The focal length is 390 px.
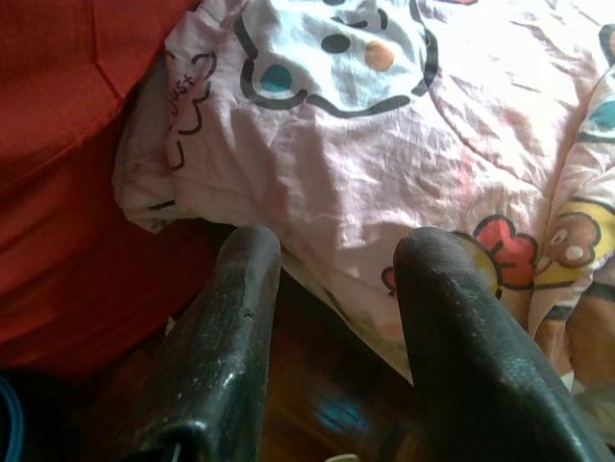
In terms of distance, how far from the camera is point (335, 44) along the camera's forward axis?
0.309 m

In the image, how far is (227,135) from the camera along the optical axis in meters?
0.316

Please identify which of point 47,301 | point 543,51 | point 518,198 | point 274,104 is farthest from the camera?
point 47,301

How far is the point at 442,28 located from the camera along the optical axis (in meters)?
0.328

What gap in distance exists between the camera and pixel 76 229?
0.425 m

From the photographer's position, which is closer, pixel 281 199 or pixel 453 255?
pixel 453 255

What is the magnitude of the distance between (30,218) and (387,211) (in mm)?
337

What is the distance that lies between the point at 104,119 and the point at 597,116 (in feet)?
1.349

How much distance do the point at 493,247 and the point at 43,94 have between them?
0.342 metres

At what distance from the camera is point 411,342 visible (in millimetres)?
91

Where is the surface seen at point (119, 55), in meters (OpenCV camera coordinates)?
(-0.160, -0.151, 0.330)

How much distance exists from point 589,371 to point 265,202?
0.852ft

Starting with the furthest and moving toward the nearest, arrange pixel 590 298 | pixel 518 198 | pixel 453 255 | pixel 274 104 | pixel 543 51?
pixel 543 51, pixel 274 104, pixel 518 198, pixel 590 298, pixel 453 255

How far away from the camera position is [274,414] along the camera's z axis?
0.626m

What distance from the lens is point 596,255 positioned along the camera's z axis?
9.15 inches

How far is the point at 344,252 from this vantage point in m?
0.294

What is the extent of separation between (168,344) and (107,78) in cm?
34.2

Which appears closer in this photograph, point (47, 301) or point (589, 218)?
point (589, 218)

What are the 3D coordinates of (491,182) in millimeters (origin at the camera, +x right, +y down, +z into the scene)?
(133, -35, 274)

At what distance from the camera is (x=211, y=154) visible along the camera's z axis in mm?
332

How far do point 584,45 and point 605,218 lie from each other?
19.3 cm

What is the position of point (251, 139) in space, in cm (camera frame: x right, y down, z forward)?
(-4.4, -7.3, 30.8)

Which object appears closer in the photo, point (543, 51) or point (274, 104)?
point (274, 104)
